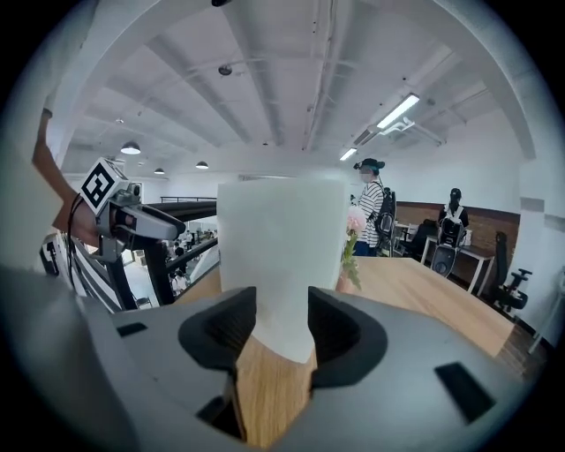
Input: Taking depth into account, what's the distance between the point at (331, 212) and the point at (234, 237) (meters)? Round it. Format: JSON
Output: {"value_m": 0.2}
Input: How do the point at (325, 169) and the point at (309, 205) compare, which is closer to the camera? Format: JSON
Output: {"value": "point at (309, 205)"}
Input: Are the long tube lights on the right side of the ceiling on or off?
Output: They're on.
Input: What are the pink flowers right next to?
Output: The big white object in front of the gripper
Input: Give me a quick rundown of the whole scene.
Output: A gripper with black fingertips is facing a plain white object over a light wooden table, with pink flowers just behind it. On the left, an arm is next to another grey device carrying a black-and-white square marker. The room behind is large and white, with a person in a striped top and cap, some desks and chairs, and lights on the ceiling.
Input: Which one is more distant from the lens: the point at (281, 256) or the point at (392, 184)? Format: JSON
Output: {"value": "point at (392, 184)"}
